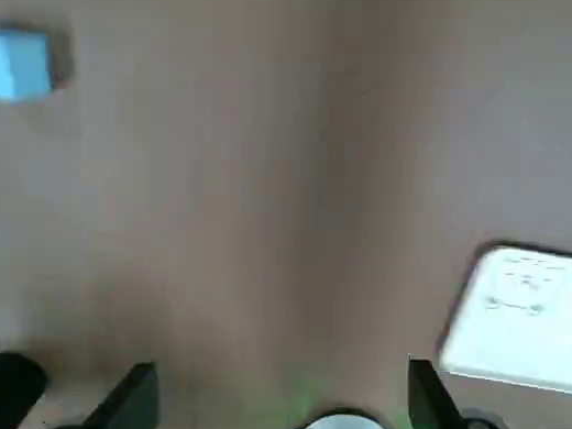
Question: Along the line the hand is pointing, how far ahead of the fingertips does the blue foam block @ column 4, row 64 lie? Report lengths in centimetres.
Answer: 27.0 cm

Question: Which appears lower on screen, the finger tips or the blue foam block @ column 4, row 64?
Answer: the finger tips

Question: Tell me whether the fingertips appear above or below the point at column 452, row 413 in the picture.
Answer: above

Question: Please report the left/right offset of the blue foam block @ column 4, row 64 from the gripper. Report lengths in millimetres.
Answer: left by 286 mm

